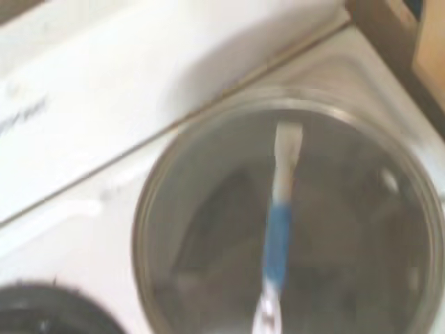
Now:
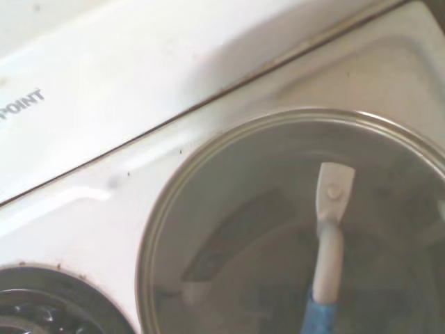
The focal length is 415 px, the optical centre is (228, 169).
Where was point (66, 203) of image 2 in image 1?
[60, 222]
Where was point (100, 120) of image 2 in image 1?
[90, 136]
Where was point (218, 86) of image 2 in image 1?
[192, 105]
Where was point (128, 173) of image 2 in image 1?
[118, 188]
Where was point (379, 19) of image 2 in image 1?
[322, 42]
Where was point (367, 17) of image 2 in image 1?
[311, 42]
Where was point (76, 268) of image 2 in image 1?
[70, 283]
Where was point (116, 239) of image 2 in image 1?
[107, 251]
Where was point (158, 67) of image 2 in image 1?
[139, 84]
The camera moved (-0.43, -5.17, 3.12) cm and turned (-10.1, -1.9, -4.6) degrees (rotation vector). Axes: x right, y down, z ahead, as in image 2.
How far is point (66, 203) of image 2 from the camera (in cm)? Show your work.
Same point in image 1: (60, 222)
Lens distortion: small
Corrected for the turn = (60, 222) rotated by (10.1, 1.9, 4.6) degrees = (76, 136)
Disparity in y = 136 - 203 = -67 px
Pixels from centre = 136 - 169 = -33 px
Depth = (focal length * move down - pixels from centre * move ahead) / disparity = (415 * (-5.17) - (-33) * 3.12) / (-67) = (-2145.55 - (-102.96)) / (-67) = -2042.59 / (-67) = 30.5 cm
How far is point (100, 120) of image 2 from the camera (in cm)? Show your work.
Same point in image 1: (90, 136)
Lens distortion: small
Corrected for the turn = (90, 136) rotated by (10.1, 1.9, 4.6) degrees = (107, 51)
Disparity in y = 51 - 120 = -69 px
Pixels from centre = 51 - 169 = -118 px
Depth = (focal length * move down - pixels from centre * move ahead) / disparity = (415 * (-5.17) - (-118) * 3.12) / (-69) = (-2145.55 - (-368.16)) / (-69) = -1777.39 / (-69) = 25.8 cm
